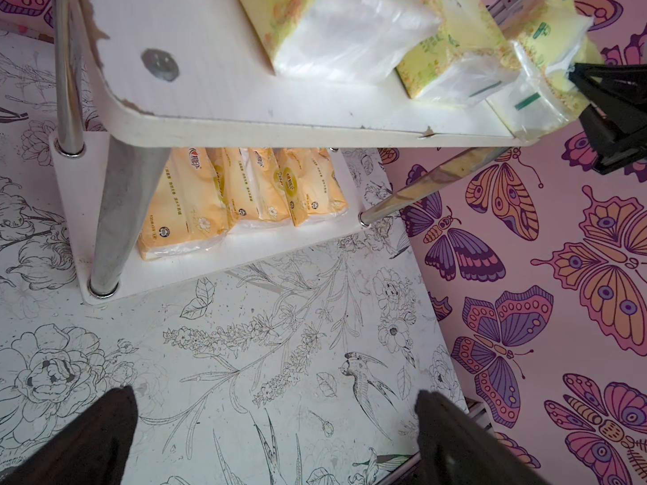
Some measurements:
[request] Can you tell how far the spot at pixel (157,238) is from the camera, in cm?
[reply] Approx. 29.6 cm.
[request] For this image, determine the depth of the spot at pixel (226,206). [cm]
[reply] Approx. 36.7 cm.
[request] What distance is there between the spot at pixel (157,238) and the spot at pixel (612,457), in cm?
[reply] Approx. 81.3 cm.
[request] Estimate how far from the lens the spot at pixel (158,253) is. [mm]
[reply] Approx. 321 mm.
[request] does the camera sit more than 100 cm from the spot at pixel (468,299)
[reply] Nope.
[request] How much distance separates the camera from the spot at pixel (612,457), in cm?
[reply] Approx. 60.8 cm.
